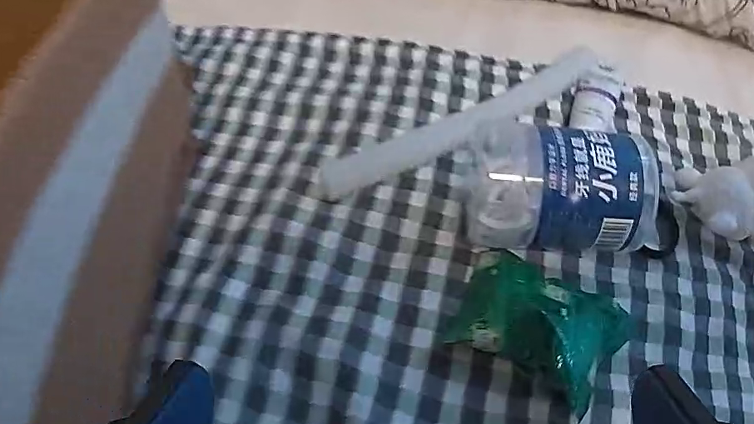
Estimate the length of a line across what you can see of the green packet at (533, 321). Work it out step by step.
Real size ≈ 7.1 cm
Edges: (468, 284), (603, 362)
Size in the image = sqrt((603 - 468)^2 + (362 - 284)^2) = 156 px
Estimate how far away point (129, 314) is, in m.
0.185
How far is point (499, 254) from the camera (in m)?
0.251
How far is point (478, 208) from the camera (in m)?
0.230
